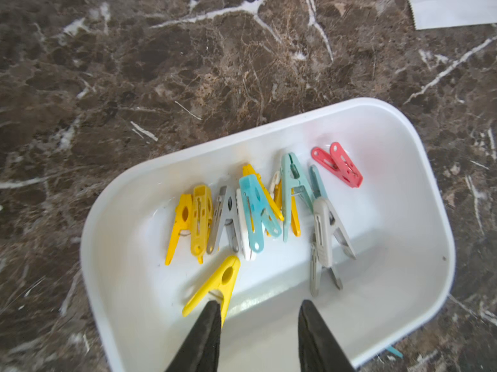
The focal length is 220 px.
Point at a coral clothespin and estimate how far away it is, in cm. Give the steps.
Position in the image: (337, 164)
Opposite edges: (332, 173), (347, 153)
Apparent size = √((347 − 332)² + (173 − 153)²) = 25 px
Real size ≈ 2.3 cm
Depth = focal length × real size / apparent size = 220 × 2.3 / 25 = 20.2 cm
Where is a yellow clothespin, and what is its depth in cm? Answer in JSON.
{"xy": [217, 286], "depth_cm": 17.6}
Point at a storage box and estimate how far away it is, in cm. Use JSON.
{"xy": [404, 159], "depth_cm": 18.0}
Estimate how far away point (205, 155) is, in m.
0.139
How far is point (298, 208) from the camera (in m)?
0.211
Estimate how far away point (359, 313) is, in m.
0.180
